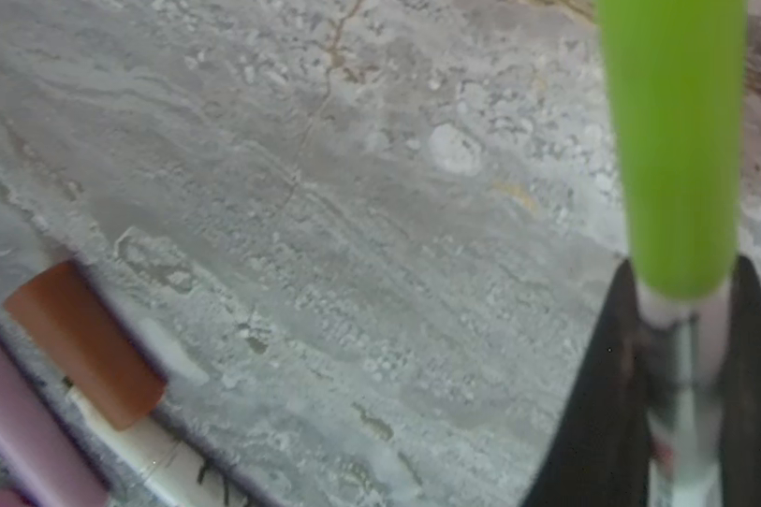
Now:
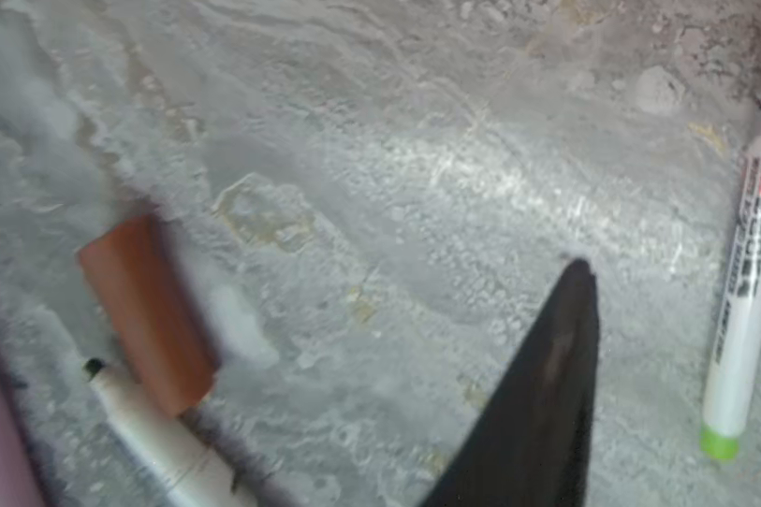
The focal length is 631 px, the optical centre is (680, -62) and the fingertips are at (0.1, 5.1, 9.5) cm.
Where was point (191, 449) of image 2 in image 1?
[159, 447]
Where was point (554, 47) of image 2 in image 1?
[340, 108]
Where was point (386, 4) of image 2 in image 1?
[179, 72]
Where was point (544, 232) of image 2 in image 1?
[385, 285]
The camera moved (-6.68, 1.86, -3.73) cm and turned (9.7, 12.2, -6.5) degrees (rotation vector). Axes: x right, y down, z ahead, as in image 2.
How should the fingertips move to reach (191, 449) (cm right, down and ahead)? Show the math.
Same point in image 1: (159, 447)
Lens distortion: small
Without the rotation = (159, 447) rotated by (-9.7, -12.2, 6.5) degrees = (-379, 747)
Parallax in x = -379 − 191 = -570 px
Pixels from centre = -379 − 680 = -1059 px
Depth = (focal length × move right − pixels from centre × move ahead) / parallax = (631 × (-6.68) − (-1059) × (-3.73)) / (-570) = (-4215.08 − 3950.07) / (-570) = -8165.15 / (-570) = 14.3 cm
Right of the camera ≈ -11.1 cm
Down from the camera ≈ 10.8 cm
From the fingertips = (right, down, depth) − fingertips = (-11.1, 10.8, 14.3) − (0.1, 5.1, 9.5) = (-11.2, 5.7, 4.8) cm
Is that point where the fingertips would close? no
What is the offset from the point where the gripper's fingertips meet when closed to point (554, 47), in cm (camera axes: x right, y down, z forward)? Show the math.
Same point in image 1: (340, 108)
Lens distortion: small
Without the rotation = (340, 108) rotated by (-9.7, -12.2, 6.5) degrees = (80, 211)
Parallax in x = 80 − 554 = -474 px
Pixels from centre = 80 − 680 = -600 px
Depth = (focal length × move right − pixels from centre × move ahead) / parallax = (631 × (-6.68) − (-600) × (-3.73)) / (-474) = (-4215.08 − 2238) / (-474) = -6453.08 / (-474) = 13.6 cm
Right of the camera ≈ -2.7 cm
Down from the camera ≈ 2.2 cm
From the fingertips = (right, down, depth) − fingertips = (-2.7, 2.2, 13.6) − (0.1, 5.1, 9.5) = (-2.8, -2.9, 4.1) cm
Is that point where the fingertips would close? no
